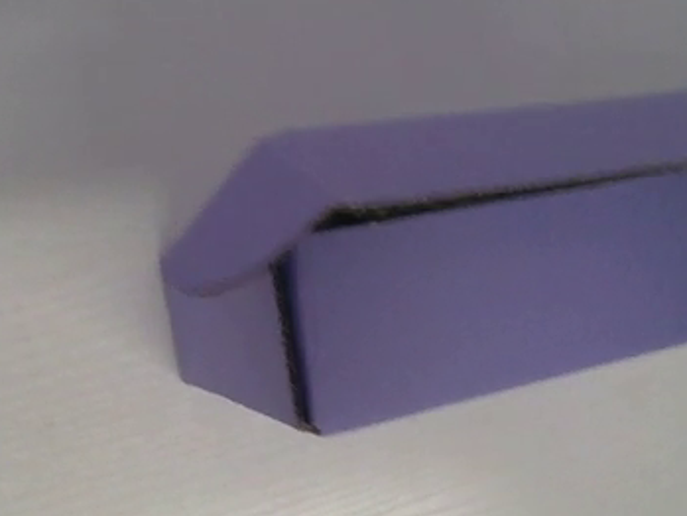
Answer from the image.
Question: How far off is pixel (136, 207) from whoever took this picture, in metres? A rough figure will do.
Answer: 0.23

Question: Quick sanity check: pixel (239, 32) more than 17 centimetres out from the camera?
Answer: Yes.

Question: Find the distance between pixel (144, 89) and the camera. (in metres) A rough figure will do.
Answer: 0.24

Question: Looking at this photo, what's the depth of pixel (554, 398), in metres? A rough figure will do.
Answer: 0.30

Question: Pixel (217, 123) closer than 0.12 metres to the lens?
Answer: No.

